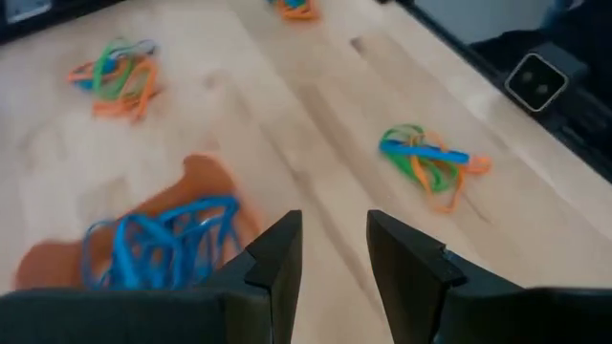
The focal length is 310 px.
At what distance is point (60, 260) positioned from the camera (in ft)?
0.732

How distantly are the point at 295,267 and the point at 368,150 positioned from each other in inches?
8.80

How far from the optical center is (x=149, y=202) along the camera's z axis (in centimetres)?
24.3

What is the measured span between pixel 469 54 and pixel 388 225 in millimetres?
332

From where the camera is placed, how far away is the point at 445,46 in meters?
0.352

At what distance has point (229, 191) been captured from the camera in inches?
10.07

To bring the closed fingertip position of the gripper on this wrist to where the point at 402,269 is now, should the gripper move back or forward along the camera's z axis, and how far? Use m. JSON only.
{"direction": "back", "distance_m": 0.031}

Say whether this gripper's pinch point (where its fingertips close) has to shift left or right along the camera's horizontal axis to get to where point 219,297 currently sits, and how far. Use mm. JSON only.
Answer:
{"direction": "left", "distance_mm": 20}

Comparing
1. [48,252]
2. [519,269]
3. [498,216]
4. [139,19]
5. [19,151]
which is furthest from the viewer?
[139,19]

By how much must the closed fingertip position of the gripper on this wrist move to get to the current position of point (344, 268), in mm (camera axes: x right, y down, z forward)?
(18, 54, 135)

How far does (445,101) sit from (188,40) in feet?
1.022

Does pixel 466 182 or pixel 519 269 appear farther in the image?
pixel 466 182

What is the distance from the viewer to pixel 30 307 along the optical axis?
3.5 centimetres

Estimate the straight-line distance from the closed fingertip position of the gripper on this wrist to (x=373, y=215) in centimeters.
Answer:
1.4

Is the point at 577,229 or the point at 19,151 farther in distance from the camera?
the point at 19,151

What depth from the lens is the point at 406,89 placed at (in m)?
0.326

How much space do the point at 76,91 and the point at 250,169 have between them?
9.54 inches

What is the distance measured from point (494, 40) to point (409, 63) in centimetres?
10.8

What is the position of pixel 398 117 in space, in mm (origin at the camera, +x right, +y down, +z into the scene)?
(90, -58, 310)

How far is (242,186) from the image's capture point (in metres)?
0.284

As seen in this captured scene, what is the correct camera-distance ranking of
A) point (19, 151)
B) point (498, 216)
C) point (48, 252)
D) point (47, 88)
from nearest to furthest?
point (48, 252) < point (498, 216) < point (19, 151) < point (47, 88)

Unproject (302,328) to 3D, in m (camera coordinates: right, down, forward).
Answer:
(-0.004, 0.112, 0.226)

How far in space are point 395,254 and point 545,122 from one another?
30.2 cm

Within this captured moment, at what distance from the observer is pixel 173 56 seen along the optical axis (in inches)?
14.66

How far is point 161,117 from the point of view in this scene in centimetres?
33.0

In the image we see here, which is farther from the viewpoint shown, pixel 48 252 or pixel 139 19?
pixel 139 19

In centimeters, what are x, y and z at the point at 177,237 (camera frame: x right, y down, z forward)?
(-10.1, 4.8, 23.8)
